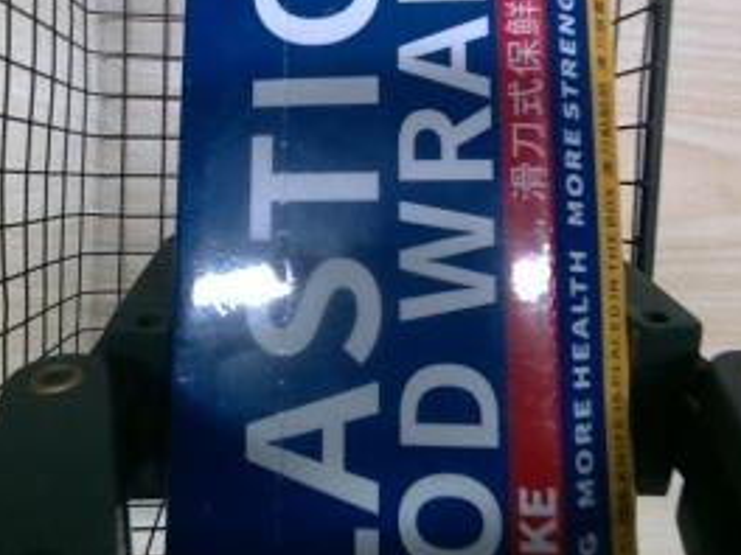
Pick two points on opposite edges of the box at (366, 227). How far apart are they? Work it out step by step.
Physical span ≈ 5.0 cm
Edges: (181, 227), (618, 227)
Span in the image = 618 − 181 = 437 px
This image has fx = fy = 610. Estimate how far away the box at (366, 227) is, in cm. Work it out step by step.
Distance from the camera = focal length × physical span ÷ span in the image = 610 × 5.0 ÷ 437 = 7.0 cm
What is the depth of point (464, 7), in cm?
7.0
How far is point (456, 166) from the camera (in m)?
0.069
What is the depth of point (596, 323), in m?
0.066
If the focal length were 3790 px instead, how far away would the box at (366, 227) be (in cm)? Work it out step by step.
Distance from the camera = focal length × physical span ÷ span in the image = 3790 × 5.0 ÷ 437 = 43.4 cm
